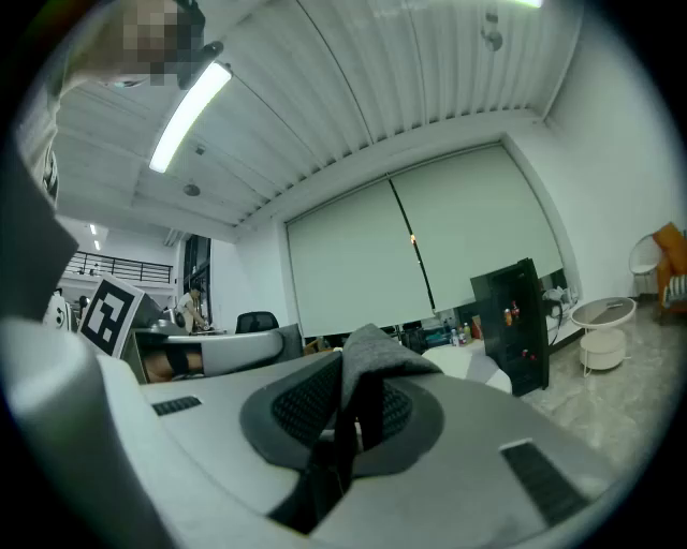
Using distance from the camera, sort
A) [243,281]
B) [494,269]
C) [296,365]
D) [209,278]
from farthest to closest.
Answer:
[209,278] → [243,281] → [494,269] → [296,365]

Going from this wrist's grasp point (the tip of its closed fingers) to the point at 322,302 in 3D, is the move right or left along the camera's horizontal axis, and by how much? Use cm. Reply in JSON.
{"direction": "left", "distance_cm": 28.2}

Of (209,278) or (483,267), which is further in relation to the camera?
(209,278)

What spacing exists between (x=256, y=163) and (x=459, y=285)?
270.6 centimetres

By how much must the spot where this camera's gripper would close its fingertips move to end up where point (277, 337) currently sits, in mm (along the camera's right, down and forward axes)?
(-56, 8, 33)

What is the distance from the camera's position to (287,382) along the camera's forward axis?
6.5cm

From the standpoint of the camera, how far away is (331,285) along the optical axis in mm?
2063

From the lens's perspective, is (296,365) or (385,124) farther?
(385,124)

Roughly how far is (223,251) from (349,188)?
2877 mm

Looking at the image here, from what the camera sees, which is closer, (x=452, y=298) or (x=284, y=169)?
(x=452, y=298)

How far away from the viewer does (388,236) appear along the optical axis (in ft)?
6.000

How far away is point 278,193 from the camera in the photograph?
224.2 centimetres

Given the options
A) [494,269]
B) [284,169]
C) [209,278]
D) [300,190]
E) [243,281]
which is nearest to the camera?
[494,269]

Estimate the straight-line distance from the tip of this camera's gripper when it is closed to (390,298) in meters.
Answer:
1.738

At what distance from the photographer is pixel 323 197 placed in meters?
2.157

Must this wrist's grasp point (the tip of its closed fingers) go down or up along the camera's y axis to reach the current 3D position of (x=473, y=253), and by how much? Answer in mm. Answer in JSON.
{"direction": "up", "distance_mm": 248}

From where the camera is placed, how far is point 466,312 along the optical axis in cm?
167.2

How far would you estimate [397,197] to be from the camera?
1.822 meters

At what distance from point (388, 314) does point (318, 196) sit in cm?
178.2

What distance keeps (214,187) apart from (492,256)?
345.6 cm

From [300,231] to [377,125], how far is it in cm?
174.7

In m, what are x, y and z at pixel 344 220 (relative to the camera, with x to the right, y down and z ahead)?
(-0.007, -0.686, 2.084)

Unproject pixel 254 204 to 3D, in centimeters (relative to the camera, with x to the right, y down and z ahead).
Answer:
(-144.0, -109.3, 230.3)

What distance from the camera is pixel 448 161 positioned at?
1590 mm

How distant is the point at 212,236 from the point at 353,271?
8.420 feet

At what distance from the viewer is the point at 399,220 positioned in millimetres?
1788

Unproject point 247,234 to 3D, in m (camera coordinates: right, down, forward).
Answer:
(-1.763, -0.689, 2.650)
